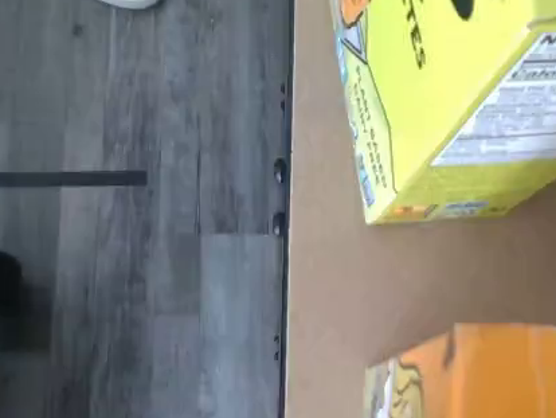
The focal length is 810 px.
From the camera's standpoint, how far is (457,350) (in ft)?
0.383

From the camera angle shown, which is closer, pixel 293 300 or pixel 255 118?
pixel 293 300

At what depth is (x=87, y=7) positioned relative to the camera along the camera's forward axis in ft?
3.543

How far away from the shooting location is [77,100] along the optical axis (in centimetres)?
104.9

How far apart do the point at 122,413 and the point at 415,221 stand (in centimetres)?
75.7

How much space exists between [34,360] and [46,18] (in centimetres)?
43.7

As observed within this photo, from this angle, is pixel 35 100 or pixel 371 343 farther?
pixel 35 100

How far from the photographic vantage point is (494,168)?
20.9 centimetres

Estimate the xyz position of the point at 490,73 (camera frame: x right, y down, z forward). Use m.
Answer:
(0.039, -0.025, 0.147)

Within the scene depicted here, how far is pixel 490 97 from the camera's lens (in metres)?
0.157

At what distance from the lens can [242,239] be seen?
100.1 centimetres

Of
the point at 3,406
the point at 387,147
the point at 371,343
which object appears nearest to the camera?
the point at 387,147

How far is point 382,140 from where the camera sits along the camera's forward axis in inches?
9.07

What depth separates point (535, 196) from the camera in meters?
0.273

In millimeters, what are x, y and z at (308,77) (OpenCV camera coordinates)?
(11, -46, 284)

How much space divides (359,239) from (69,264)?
2.562ft

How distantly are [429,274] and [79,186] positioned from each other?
811 mm

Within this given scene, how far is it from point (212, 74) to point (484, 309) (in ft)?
2.724

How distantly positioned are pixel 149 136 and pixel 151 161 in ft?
0.110

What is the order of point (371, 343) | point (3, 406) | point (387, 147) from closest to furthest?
point (387, 147), point (371, 343), point (3, 406)

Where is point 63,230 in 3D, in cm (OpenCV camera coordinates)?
(-26.0, 2.7, 100.7)

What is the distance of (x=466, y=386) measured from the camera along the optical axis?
0.115 m

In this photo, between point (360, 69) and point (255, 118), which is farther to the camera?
point (255, 118)
